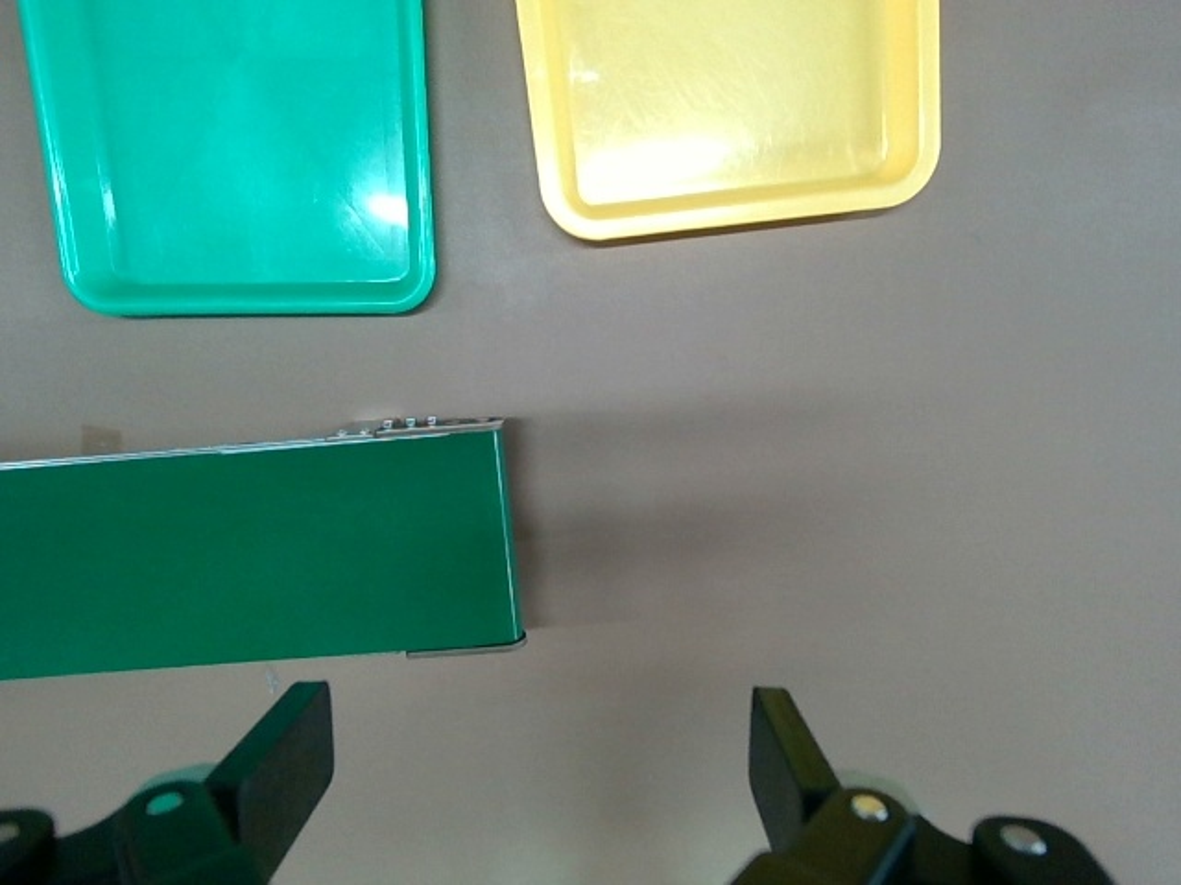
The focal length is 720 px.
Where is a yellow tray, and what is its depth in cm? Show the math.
Position in the image: (691, 115)
Edges: (532, 119), (938, 119)
Apparent span = 938 − 532 = 406 px
True span ≈ 26.5 cm
Depth = focal length × true span ÷ apparent span = 720 × 26.5 ÷ 406 = 47.0 cm
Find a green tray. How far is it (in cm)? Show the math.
Position in the image: (235, 142)
Edges: (45, 157), (427, 157)
Apparent span = 427 − 45 = 382 px
True span ≈ 25.1 cm
Depth = focal length × true span ÷ apparent span = 720 × 25.1 ÷ 382 = 47.3 cm
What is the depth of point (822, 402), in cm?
52.6
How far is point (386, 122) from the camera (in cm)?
48.6
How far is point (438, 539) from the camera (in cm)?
47.5
